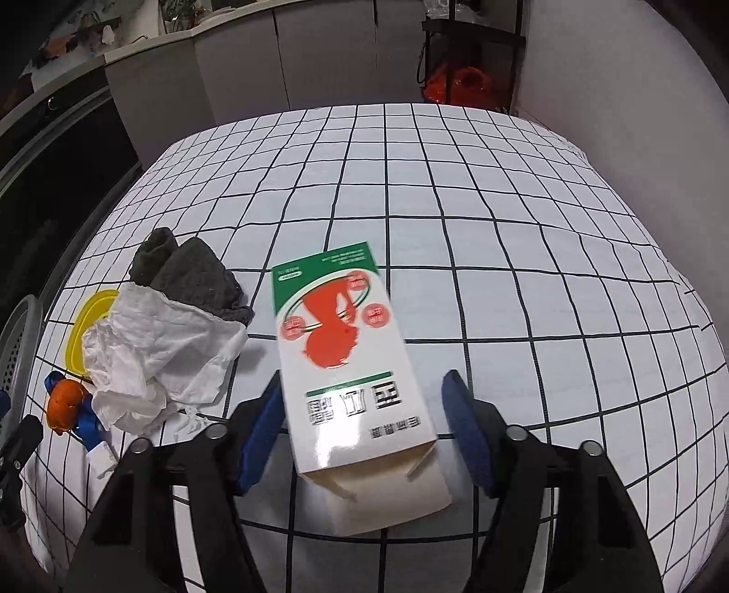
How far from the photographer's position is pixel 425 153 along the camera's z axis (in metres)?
0.248

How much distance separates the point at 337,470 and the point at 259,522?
0.170ft

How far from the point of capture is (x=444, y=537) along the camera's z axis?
0.086m

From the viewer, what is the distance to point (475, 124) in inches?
11.83

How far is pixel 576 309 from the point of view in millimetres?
141

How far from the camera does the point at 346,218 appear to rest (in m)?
0.192

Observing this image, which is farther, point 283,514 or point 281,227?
point 281,227

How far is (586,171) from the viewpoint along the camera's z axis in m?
0.242

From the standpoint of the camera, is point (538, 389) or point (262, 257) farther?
point (262, 257)

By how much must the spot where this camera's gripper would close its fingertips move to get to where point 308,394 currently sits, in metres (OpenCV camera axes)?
(-0.022, -0.006, -0.031)

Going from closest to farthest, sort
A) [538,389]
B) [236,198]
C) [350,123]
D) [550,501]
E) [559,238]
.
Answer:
[550,501], [538,389], [559,238], [236,198], [350,123]

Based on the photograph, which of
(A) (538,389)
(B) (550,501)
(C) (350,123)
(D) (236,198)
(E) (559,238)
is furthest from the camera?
(C) (350,123)

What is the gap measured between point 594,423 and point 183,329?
212 millimetres

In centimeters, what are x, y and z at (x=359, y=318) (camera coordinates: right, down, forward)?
(-0.3, 0.3, 11.3)

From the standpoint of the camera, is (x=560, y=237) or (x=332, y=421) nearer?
(x=332, y=421)

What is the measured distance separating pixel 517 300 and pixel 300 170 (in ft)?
0.717

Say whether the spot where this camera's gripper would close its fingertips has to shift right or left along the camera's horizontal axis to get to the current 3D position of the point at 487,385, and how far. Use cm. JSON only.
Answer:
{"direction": "right", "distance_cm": 5.8}

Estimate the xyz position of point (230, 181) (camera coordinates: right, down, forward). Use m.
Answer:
(-0.141, -0.135, 0.245)

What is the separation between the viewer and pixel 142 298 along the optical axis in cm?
9.7

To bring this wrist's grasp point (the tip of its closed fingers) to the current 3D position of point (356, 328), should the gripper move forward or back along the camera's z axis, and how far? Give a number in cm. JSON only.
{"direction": "back", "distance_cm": 1.9}

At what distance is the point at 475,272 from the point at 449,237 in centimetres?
3.2

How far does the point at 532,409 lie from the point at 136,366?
0.192 meters

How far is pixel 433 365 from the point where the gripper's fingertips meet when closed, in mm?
33

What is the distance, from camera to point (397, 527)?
9.0cm

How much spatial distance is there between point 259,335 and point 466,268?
126 millimetres

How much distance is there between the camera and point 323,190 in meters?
0.214

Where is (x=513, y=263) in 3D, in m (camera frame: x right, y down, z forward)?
(0.096, -0.031, 0.162)
